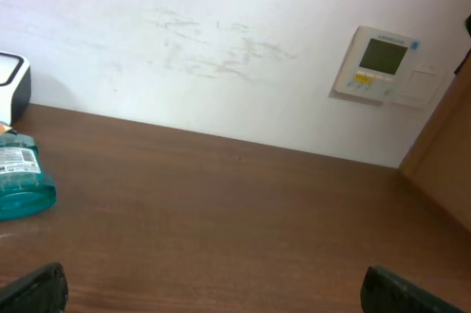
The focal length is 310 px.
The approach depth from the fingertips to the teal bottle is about 217 millimetres.
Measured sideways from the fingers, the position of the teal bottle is 216 millimetres left.
